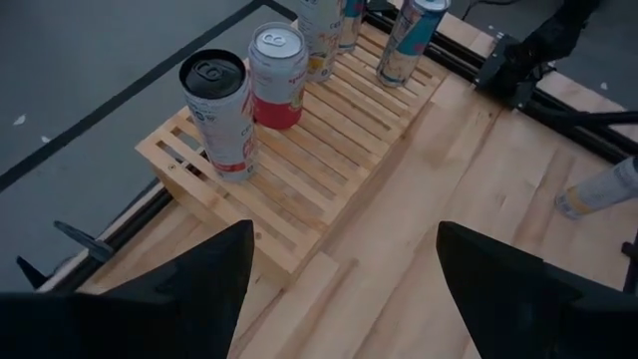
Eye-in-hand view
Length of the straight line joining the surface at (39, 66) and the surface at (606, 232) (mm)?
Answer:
2357 millimetres
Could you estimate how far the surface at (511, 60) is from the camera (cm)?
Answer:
66.4 centimetres
